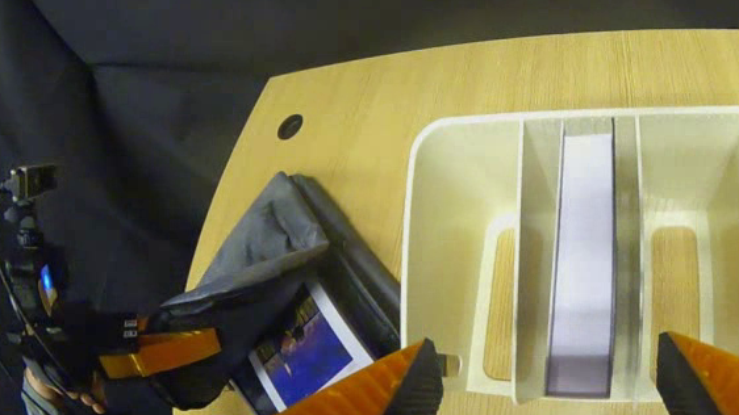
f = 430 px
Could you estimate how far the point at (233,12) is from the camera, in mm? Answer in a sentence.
The point at (233,12) lies at roughly 597 mm from the camera.

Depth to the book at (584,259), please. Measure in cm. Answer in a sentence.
The estimated depth of the book at (584,259) from the camera is 17.2 cm.

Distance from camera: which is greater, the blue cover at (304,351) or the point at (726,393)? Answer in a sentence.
Seen from the camera, of the blue cover at (304,351) and the point at (726,393) the further one is the blue cover at (304,351).

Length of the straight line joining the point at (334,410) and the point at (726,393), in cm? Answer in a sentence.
The direct distance between the point at (334,410) and the point at (726,393) works out to 10.9 cm.

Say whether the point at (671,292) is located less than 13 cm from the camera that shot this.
no

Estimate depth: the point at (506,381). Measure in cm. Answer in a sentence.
The point at (506,381) has a depth from the camera of 36.7 cm.

